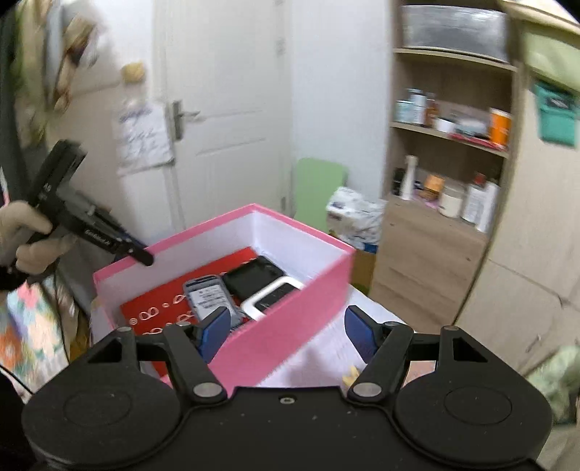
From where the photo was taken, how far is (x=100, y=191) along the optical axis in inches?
39.26

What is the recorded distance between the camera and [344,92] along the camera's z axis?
1.216 meters

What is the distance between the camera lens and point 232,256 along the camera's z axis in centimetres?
44.9

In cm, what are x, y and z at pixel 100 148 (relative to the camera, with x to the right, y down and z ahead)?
(-81.5, -46.3, 91.5)

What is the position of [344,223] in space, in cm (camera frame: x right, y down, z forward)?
(29.0, -14.9, 133.1)

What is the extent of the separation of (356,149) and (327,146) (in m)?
0.200

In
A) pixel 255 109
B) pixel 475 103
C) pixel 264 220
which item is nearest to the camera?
pixel 264 220

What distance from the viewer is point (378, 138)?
121.2 centimetres

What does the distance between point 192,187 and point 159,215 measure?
8.81 inches

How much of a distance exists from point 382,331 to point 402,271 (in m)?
1.082

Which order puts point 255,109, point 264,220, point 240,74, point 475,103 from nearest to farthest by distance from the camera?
point 264,220
point 475,103
point 240,74
point 255,109

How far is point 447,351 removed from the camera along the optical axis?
69mm

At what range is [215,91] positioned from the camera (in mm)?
1154

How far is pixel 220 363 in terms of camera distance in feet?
0.742

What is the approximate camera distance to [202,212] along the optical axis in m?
1.431

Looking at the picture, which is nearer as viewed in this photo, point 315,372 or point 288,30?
point 315,372

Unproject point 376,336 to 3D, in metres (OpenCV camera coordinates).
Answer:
(0.033, 0.031, 0.093)

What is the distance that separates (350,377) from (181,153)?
1259 millimetres

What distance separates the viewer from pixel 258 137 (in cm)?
145.6

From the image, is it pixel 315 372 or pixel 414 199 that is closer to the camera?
pixel 315 372

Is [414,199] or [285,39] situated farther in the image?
[285,39]

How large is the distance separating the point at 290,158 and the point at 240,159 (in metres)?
0.385

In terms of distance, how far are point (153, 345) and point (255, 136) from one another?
154.2 cm
